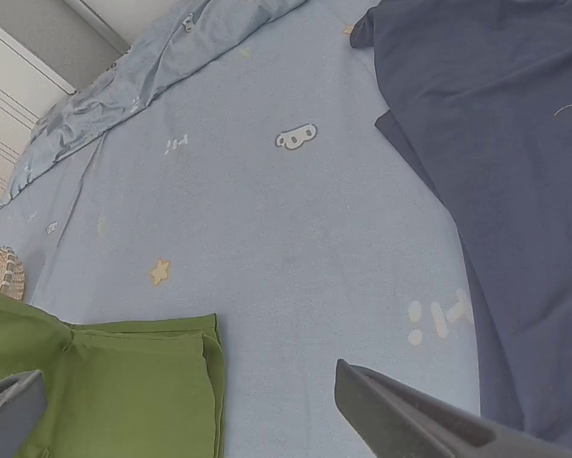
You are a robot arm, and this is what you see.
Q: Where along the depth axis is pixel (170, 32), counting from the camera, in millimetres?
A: 656
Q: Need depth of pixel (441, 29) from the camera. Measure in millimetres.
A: 333
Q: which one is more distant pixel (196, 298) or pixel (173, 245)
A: pixel (173, 245)
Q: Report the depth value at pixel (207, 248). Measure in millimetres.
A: 358
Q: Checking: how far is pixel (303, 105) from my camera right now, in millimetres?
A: 404
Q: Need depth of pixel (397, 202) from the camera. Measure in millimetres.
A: 288
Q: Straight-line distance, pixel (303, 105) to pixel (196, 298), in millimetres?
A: 276
